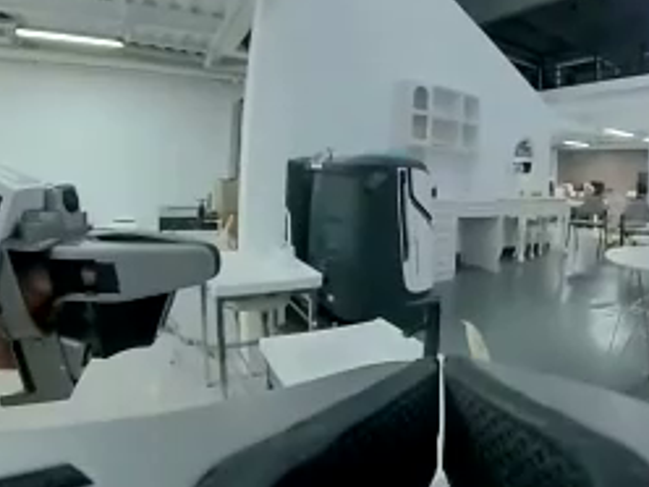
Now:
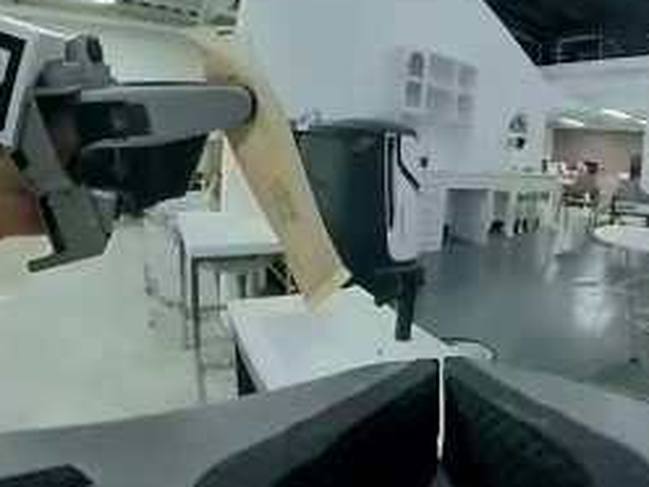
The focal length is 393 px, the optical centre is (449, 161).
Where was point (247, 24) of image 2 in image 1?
[256, 66]
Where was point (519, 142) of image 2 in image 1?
[525, 167]
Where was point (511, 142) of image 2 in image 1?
[518, 168]
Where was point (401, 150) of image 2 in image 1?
[412, 183]
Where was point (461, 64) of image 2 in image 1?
[465, 94]
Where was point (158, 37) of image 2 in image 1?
[165, 79]
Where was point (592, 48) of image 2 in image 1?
[590, 70]
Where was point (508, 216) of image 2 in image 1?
[519, 241]
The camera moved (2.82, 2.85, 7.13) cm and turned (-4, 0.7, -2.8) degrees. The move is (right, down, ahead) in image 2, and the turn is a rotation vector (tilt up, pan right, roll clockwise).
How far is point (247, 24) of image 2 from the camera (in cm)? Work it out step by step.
Match in image 1: (256, 66)
Lens distortion: too large to triangulate
Depth ≈ 211.0 cm
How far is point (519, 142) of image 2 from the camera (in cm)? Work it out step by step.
Match in image 1: (525, 167)
Lens distortion: small
With the camera's turn undone = (525, 167) rotated by (4, -0.7, 2.8) degrees = (520, 143)
Parallax in x = 520 − 519 = 1 px, too small to triangulate
Depth ≈ 527.9 cm
